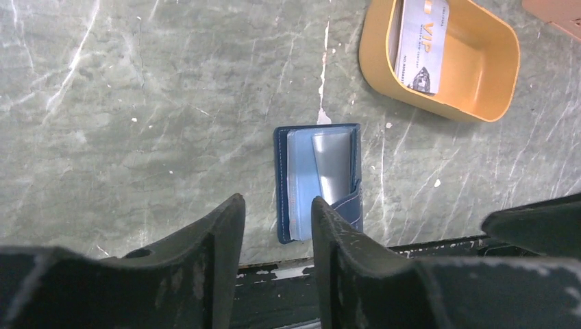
Tell me the distance from the camera to point [286, 52]. Measure in cm.

Its depth is about 24.7 cm.

Distance of point [304, 77] from camera < 60 cm? (Y/N)

Y.

Which one is more in the foreground, point [555, 293] or point [59, 26]?

It looks like point [555, 293] is nearer.

How far apart, point to point, are point [304, 77] and point [190, 90] in cm?

It's about 9.7 cm.

How much distance separates the camera from point [337, 76] in cm?

About 27.2 cm from the camera.

How long would a straight line from point [337, 76] to point [286, 52] be in cm?

Roughly 5.4 cm.

